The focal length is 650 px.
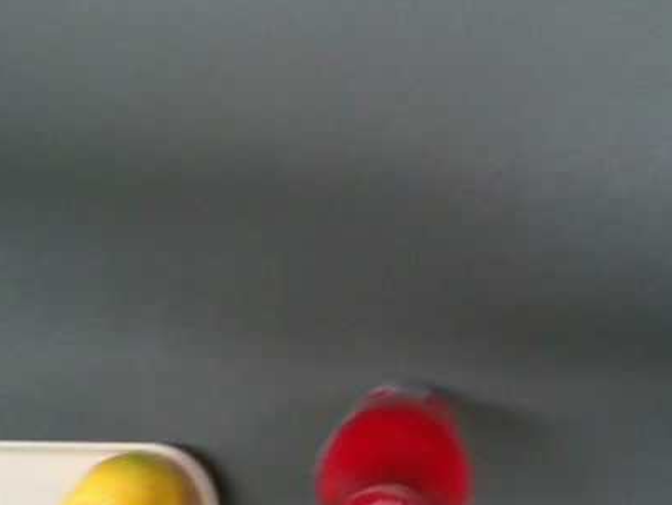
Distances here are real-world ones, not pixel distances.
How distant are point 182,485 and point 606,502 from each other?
21.3 cm

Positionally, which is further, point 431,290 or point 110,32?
point 110,32

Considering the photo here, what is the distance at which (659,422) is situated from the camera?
0.306 metres

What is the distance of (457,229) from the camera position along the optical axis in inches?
12.91

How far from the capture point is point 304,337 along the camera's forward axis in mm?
328

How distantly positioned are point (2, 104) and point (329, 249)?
0.192 m

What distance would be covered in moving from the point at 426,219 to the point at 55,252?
7.63 inches

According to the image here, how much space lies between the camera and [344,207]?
33.5cm

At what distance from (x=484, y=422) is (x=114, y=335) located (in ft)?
0.640

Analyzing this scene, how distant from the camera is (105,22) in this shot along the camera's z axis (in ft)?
1.179

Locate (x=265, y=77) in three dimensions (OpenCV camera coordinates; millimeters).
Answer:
(-36, -91, 348)

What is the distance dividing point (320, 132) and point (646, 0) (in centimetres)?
18.3

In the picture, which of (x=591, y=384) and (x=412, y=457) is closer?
(x=412, y=457)

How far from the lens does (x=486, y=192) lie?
12.95 inches

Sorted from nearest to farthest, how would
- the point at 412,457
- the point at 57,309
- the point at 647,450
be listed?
the point at 412,457 → the point at 647,450 → the point at 57,309

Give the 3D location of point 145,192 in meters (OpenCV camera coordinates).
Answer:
(-0.099, -0.031, 0.345)

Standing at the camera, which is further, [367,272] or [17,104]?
[17,104]

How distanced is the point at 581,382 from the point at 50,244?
0.928ft

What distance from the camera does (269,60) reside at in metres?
0.349

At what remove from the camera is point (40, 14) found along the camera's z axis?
1.191 feet

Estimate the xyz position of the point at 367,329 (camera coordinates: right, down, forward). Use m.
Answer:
(0.016, 0.039, 0.326)

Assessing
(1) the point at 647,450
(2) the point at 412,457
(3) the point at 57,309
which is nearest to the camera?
(2) the point at 412,457

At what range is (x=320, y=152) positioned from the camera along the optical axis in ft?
1.114
